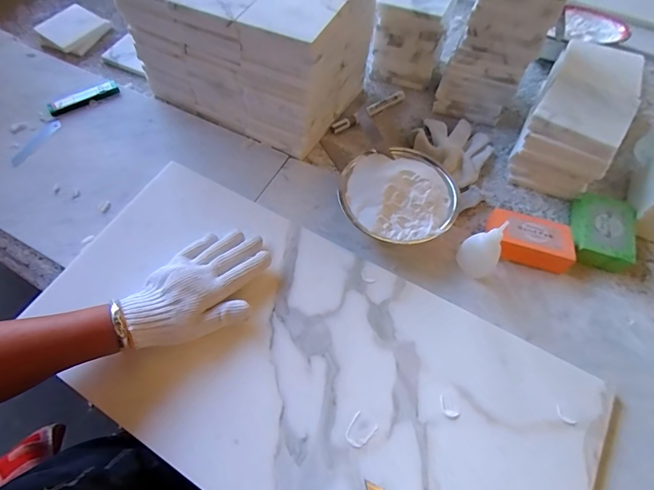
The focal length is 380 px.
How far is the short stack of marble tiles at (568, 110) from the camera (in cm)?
53.1
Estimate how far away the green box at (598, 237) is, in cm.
48.2
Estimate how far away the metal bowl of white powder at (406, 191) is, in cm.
49.1
